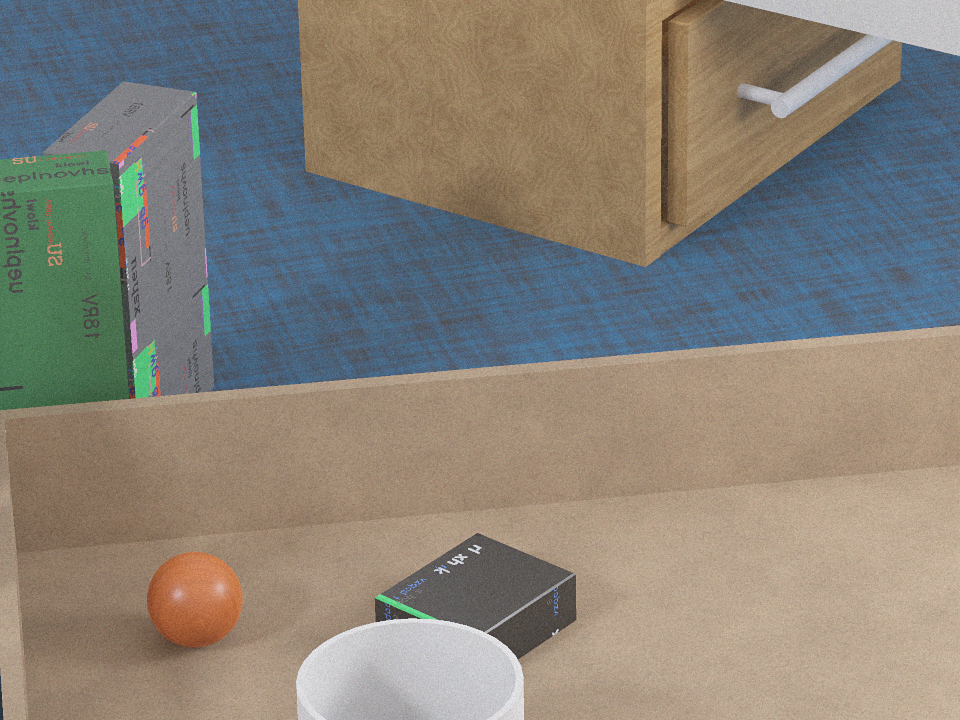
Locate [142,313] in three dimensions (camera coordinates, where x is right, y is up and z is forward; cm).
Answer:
(-16.2, 2.2, 176.4)

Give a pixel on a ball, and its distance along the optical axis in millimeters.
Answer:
[194, 599], 1617 millimeters

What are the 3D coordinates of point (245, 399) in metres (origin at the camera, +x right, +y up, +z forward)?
(-0.109, -0.018, 1.697)

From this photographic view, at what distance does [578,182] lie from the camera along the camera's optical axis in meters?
1.97

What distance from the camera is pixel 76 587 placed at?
5.542 feet

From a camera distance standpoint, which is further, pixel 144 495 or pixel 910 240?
pixel 910 240

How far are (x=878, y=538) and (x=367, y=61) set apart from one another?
0.47 m

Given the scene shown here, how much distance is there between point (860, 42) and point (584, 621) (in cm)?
49.9

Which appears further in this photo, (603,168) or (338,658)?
(603,168)

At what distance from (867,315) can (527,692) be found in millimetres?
398

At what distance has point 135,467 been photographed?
170.5 cm

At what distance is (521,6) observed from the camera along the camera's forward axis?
194.5 cm

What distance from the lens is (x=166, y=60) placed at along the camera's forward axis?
2224mm

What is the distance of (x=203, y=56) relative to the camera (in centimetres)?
222.9

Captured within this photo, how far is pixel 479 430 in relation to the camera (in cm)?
172.3

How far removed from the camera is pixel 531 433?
68.03 inches

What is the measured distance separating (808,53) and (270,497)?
486 mm

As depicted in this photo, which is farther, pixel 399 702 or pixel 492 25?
pixel 492 25
